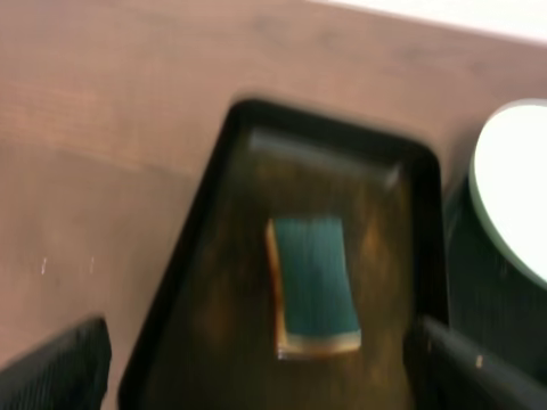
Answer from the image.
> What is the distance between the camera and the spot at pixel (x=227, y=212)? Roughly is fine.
The camera is 0.30 m from the spot at pixel (x=227, y=212).
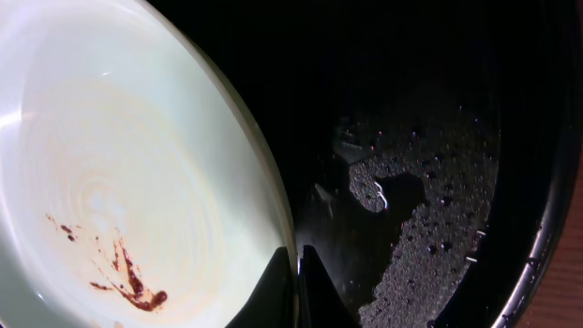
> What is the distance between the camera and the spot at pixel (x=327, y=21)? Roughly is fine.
The camera is 0.12 m from the spot at pixel (x=327, y=21).
